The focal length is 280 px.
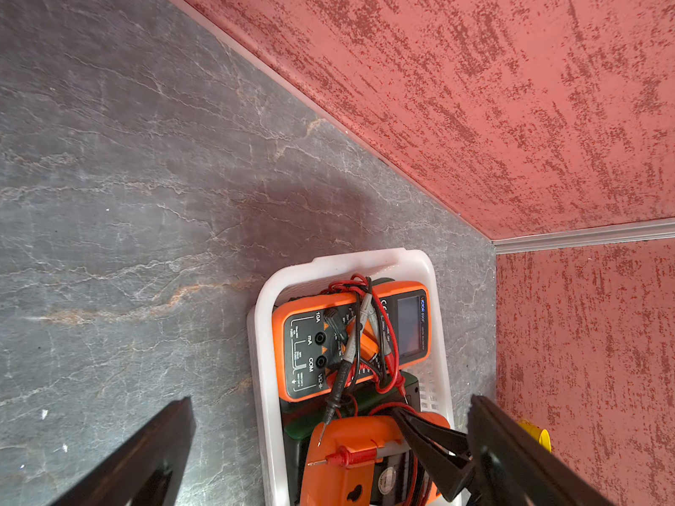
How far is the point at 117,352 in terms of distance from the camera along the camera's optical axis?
0.759 ft

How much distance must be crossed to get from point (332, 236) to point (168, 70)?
25.7cm

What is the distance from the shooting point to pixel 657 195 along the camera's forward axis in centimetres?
55.8

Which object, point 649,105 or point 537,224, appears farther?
point 537,224

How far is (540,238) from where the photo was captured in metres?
0.806

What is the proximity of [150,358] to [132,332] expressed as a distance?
2.7cm

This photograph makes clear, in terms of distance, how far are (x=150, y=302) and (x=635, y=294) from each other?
940mm

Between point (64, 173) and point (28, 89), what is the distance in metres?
0.062

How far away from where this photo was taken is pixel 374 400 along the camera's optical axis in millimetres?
284

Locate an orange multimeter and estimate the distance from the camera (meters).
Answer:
(347,442), 0.224 meters

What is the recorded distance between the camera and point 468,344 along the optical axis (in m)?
0.675

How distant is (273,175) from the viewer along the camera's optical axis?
13.82 inches

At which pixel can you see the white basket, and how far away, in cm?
(364, 258), 29.1 cm

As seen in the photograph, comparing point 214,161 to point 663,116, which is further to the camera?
point 663,116

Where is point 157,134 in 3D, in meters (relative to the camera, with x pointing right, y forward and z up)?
(-0.173, 0.267, 0.107)

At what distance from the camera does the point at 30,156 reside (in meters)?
0.206

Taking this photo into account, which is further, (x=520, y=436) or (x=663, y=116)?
(x=663, y=116)

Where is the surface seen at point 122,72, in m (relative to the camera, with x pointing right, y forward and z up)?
(-0.196, 0.251, 0.154)

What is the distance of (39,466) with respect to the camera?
196mm
